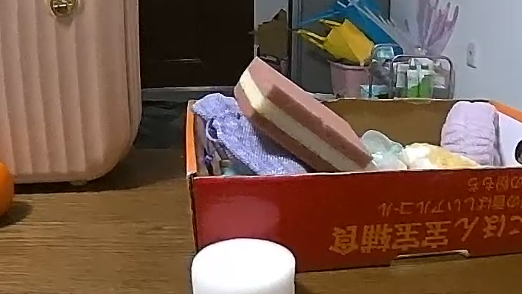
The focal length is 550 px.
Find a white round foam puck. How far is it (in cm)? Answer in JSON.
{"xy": [243, 285], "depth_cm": 30.0}
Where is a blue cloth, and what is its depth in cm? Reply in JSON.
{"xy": [239, 139], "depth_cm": 40.0}
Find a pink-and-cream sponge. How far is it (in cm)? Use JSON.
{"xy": [304, 116], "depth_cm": 37.9}
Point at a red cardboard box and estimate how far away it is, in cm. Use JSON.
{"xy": [397, 216], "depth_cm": 36.4}
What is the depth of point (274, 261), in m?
0.320
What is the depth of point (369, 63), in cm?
231.3
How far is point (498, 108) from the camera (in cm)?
57.1
